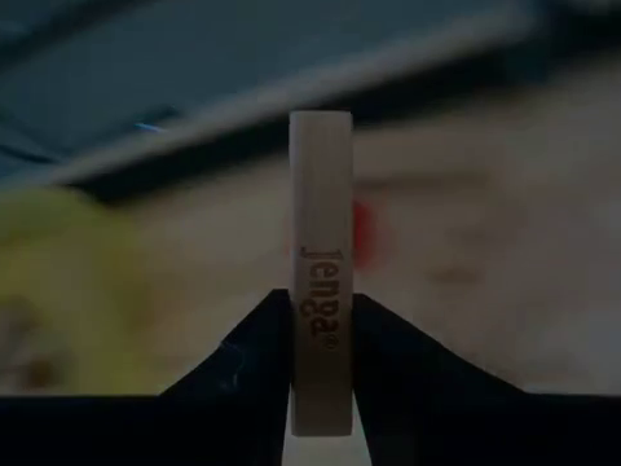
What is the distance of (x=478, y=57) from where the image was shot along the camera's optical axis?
0.683ft

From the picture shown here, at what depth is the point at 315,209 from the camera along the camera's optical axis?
0.318 feet

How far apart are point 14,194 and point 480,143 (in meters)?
0.238

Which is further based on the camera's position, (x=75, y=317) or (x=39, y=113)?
(x=39, y=113)

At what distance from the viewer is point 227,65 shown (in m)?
1.194

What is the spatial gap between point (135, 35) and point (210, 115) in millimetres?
1282

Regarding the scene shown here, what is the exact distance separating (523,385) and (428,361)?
0.497 feet

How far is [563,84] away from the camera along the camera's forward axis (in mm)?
204

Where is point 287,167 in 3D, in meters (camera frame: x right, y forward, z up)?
(-0.013, 0.234, 0.036)

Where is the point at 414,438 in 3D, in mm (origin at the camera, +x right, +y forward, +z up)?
(16, 66, -32)

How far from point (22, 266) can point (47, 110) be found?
4.392ft

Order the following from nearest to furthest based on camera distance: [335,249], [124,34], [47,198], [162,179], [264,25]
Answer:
1. [335,249]
2. [47,198]
3. [162,179]
4. [264,25]
5. [124,34]

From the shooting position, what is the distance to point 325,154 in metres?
0.098

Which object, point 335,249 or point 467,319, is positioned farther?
point 467,319

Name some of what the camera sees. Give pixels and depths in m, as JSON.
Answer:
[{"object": "wooden block", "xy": [321, 260], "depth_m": 0.097}]

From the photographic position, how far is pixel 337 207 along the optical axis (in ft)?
0.320

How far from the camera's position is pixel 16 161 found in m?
1.338

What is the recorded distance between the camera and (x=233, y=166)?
0.796 ft
